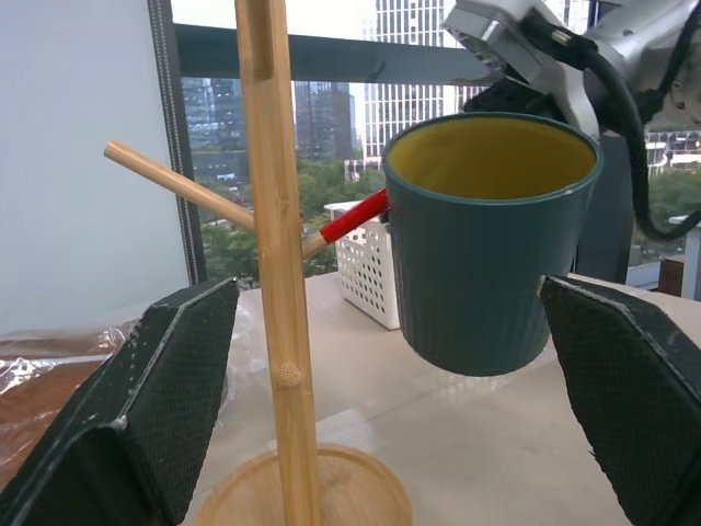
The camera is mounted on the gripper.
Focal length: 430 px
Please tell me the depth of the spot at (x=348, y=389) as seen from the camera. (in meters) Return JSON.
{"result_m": 0.402}
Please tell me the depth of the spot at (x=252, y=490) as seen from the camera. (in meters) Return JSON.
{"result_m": 0.269}
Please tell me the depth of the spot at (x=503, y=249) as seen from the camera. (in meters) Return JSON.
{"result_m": 0.154}
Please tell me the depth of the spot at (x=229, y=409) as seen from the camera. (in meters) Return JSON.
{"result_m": 0.379}
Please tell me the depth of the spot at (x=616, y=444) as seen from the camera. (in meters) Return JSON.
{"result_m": 0.072}
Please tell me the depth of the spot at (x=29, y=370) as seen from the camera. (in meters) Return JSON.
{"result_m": 0.276}
